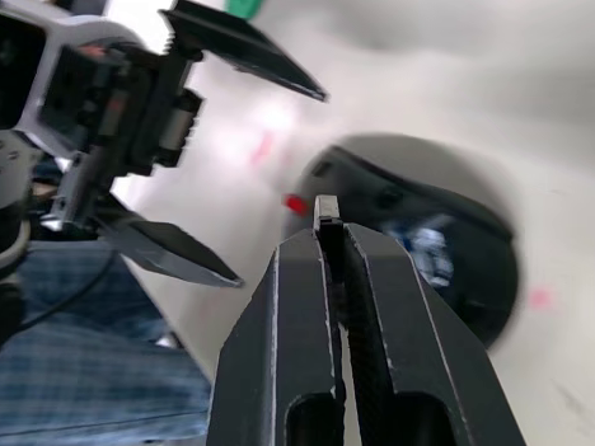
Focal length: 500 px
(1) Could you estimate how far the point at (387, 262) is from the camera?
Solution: Looks like 0.075 m.
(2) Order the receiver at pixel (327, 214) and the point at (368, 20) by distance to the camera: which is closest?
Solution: The receiver at pixel (327, 214) is closest.
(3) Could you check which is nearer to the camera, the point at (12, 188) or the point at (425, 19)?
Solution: The point at (425, 19) is nearer the lens.
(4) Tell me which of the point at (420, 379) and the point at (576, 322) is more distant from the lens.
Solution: The point at (576, 322) is deeper.
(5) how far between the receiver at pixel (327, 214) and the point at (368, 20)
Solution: That's roughly 0.171 m.
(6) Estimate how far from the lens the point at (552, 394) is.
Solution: 0.148 m or so.
